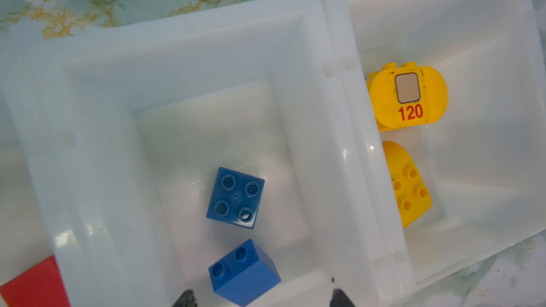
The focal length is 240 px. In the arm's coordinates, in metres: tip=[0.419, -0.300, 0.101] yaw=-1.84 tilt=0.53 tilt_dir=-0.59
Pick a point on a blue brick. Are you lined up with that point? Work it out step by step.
Blue brick: at (243, 275)
Going straight down, the gripper lands at: (244, 259)
Gap right in the picture ≈ 0.000 m
Gap up in the picture ≈ -0.009 m
Picture right, in the arm's axes = (cos(yaw), sin(yaw)) = (cos(-1.84), sin(-1.84)) = (-0.266, -0.964)
Picture up, in the arm's axes = (-sin(yaw), cos(yaw)) = (0.964, -0.266)
Move = gap right · picture right + gap up · picture up = 0.000 · (-0.266, -0.964) + (-0.009) · (0.964, -0.266) = (-0.009, 0.002) m
New position = tip + move = (0.419, -0.300) + (-0.009, 0.002) = (0.410, -0.298) m
Distance to move = √((-0.009)² + 0.002²) = 0.009 m
Lined up (within 0.02 m)? 0.009 < 0.02, so yes
